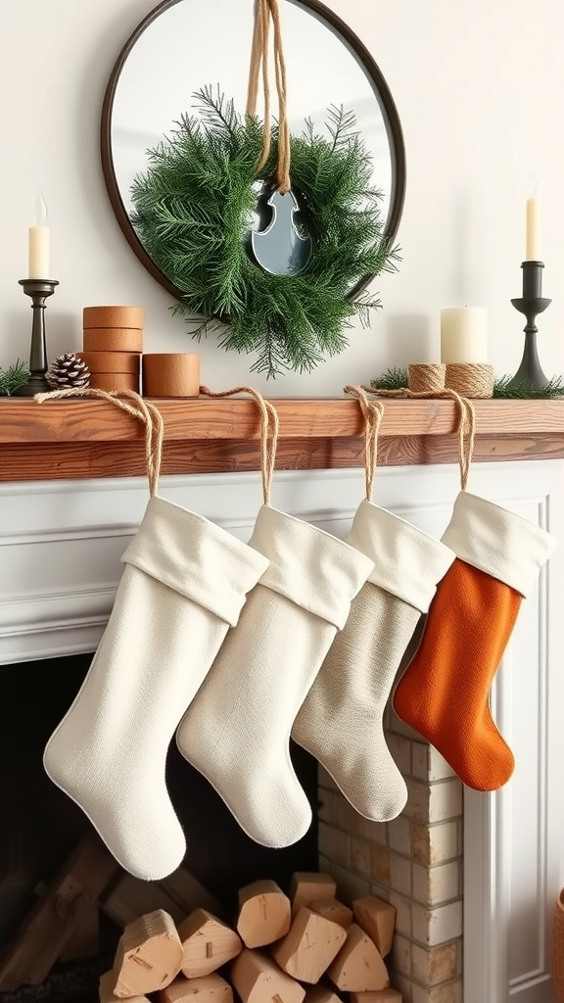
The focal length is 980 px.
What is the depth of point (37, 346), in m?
1.202
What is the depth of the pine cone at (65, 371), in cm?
120.2
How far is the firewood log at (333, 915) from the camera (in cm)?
169.4
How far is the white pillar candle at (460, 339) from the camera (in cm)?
155.2
